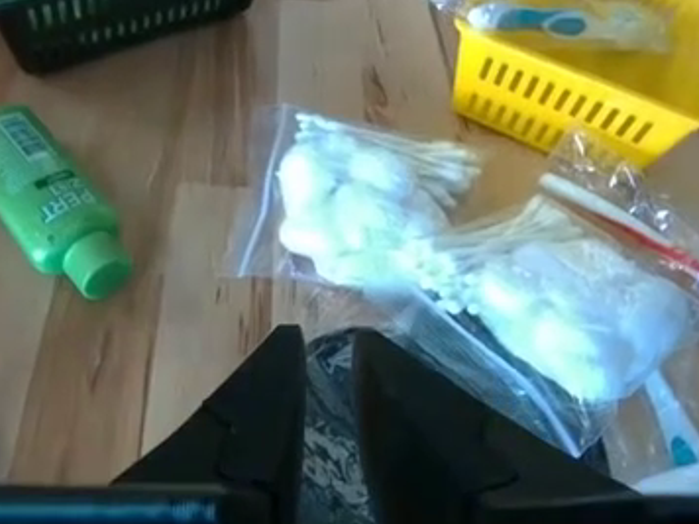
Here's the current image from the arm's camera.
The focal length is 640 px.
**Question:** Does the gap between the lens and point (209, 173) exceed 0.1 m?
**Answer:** yes

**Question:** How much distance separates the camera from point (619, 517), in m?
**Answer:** 0.04 m

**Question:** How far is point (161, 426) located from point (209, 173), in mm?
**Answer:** 119 mm

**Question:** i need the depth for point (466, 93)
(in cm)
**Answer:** 31 cm

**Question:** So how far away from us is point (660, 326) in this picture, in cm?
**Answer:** 23 cm

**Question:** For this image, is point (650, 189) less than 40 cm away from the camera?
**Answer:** yes

